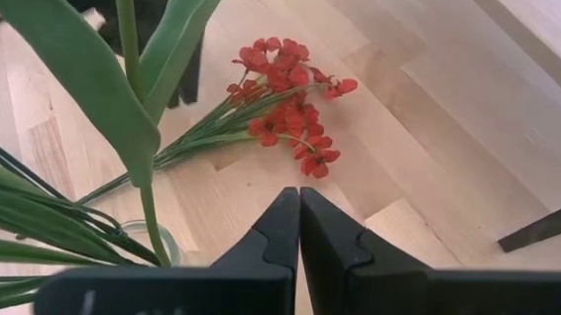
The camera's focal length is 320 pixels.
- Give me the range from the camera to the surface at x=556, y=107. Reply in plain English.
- 326 millimetres.
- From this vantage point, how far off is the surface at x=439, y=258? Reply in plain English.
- Maybe 272 millimetres.
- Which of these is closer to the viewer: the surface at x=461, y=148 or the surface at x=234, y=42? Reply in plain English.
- I'd say the surface at x=461, y=148.
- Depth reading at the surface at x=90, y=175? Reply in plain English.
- Around 334 millimetres.
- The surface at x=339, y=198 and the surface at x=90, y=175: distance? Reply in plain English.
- It's about 260 millimetres.
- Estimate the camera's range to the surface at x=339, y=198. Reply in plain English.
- It's about 302 millimetres away.
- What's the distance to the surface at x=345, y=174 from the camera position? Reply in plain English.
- 313 millimetres.
